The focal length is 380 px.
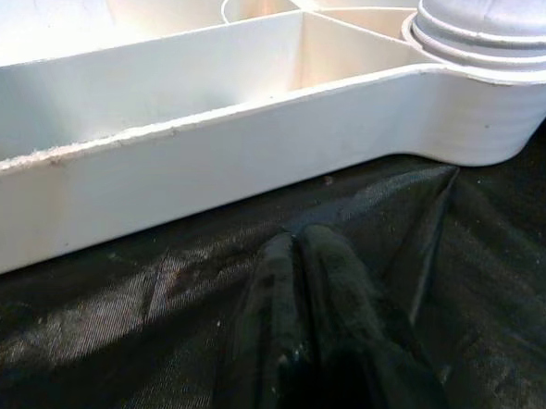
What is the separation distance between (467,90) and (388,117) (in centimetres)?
2.5

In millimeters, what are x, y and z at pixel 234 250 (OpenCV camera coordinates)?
(-11, 14, 112)

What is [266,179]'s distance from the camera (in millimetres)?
124

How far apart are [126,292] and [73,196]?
30 millimetres

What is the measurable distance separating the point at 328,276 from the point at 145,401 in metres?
0.053

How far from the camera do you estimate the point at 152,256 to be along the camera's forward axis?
10.9cm

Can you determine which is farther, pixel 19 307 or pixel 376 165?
pixel 376 165

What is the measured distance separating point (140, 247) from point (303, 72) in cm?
10.1

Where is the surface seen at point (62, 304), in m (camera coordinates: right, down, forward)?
(-0.057, 0.027, 0.100)

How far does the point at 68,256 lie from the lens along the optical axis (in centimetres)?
11.1

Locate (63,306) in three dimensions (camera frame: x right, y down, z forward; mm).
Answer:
(-56, 27, 100)

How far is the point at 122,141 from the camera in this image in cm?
9.1

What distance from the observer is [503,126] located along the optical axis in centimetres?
12.3

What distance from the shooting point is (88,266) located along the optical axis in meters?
0.108

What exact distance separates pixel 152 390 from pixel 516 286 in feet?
0.343

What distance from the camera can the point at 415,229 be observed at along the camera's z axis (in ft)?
0.388

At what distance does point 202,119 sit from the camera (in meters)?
0.098

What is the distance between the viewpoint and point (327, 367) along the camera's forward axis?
6.1 centimetres

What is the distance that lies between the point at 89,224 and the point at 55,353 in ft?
0.116
